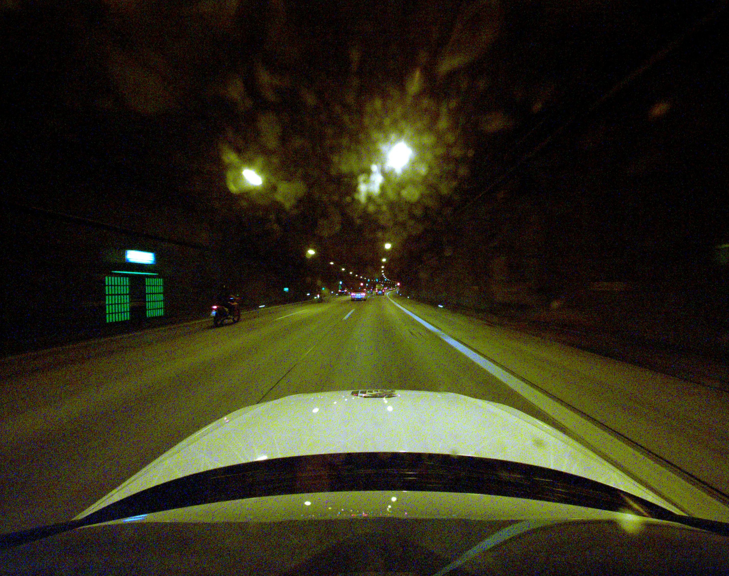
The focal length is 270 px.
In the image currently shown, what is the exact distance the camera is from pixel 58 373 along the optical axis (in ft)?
17.0

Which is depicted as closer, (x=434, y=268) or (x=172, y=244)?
(x=172, y=244)

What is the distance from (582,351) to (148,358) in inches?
389

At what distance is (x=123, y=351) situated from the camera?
7.03 meters

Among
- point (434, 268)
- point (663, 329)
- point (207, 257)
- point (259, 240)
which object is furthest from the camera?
point (434, 268)

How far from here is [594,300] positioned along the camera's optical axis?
7252mm

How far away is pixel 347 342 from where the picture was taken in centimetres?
774

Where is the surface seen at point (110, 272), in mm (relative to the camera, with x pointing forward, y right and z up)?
(10613, -10071, 526)

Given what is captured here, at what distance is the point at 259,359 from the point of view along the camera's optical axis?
600 cm

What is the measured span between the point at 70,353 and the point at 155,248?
7.40m

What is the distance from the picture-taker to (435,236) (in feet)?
70.3

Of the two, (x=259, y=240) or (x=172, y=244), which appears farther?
(x=259, y=240)

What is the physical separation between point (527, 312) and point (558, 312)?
179 centimetres

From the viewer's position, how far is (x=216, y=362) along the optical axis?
5.72 meters

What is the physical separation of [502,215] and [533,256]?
319cm

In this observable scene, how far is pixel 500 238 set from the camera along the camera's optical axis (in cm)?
1230

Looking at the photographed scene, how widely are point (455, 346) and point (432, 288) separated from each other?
21.0 m

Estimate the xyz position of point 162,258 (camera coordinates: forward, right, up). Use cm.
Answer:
(1330, -1009, 134)

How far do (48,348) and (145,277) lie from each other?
5497mm

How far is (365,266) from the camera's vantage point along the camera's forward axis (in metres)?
44.9

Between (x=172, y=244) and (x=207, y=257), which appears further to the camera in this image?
(x=207, y=257)

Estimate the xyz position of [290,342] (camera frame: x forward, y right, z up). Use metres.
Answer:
(7.73, -2.26, -1.57)

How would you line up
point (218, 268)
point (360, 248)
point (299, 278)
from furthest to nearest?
point (299, 278) → point (360, 248) → point (218, 268)
